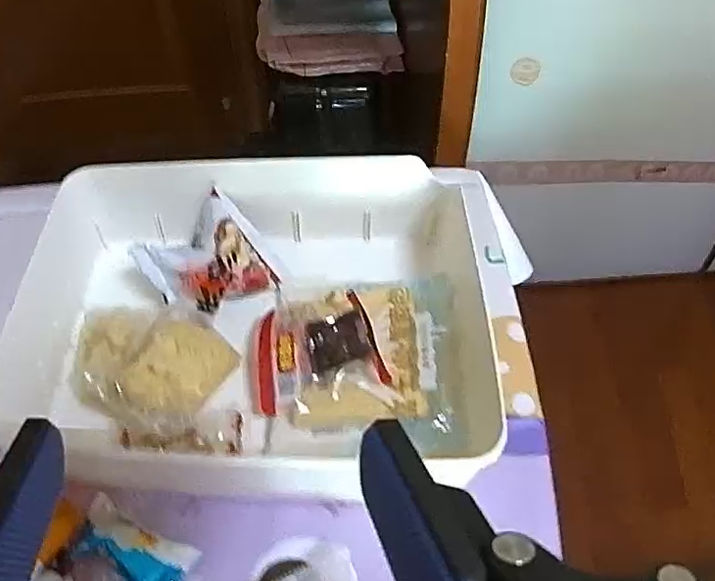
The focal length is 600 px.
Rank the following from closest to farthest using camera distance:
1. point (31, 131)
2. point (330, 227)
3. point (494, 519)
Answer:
point (494, 519)
point (330, 227)
point (31, 131)

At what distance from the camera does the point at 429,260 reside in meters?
0.499

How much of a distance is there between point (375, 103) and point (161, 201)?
812mm

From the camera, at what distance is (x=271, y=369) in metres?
0.399

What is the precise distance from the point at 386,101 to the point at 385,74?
0.064 meters

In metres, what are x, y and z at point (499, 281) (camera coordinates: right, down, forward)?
(0.120, -0.007, 0.498)

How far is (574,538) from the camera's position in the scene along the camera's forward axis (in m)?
1.021

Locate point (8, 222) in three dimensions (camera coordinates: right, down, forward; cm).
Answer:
(-34.8, -6.8, 52.7)

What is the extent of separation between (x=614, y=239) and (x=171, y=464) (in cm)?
119.8

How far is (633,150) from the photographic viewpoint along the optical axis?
106.5cm

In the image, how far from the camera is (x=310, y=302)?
442mm

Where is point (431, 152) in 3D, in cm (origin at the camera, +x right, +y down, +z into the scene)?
(13.4, -23.5, 101.9)

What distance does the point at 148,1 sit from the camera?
127.6 centimetres

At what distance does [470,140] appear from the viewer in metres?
1.012

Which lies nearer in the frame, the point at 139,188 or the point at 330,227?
the point at 139,188

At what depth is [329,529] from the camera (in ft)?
1.206

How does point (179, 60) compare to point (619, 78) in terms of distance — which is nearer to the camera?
point (619, 78)

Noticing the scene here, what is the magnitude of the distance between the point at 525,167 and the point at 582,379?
18.69 inches

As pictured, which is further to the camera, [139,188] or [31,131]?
[31,131]

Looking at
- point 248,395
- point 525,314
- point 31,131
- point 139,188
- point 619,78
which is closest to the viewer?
point 248,395

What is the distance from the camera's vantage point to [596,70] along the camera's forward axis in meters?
0.915

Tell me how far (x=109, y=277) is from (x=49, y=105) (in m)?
1.290

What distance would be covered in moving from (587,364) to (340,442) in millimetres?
1008
